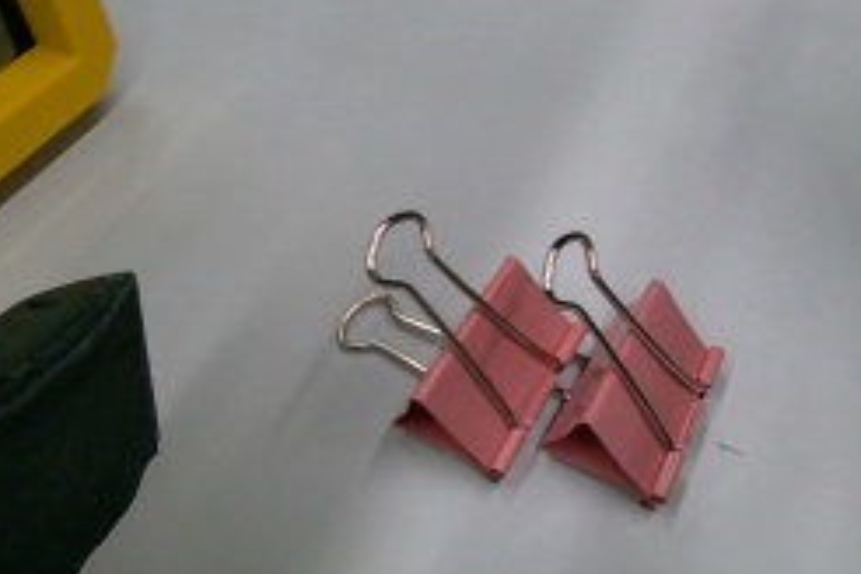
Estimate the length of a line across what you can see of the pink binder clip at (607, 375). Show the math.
Physical size: about 4.5 cm
Edges: (562, 460), (658, 282)
Apparent size = sqrt((658 - 562)^2 + (460 - 282)^2) = 202 px
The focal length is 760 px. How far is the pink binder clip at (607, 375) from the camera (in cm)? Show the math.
Distance = focal length * physical size / apparent size = 760 * 4.5 / 202 = 16.9 cm
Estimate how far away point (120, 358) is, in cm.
8.3
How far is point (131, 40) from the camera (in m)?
0.265
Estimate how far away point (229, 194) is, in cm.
21.8
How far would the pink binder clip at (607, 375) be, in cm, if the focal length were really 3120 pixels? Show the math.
Distance = focal length * physical size / apparent size = 3120 * 4.5 / 202 = 69.5 cm
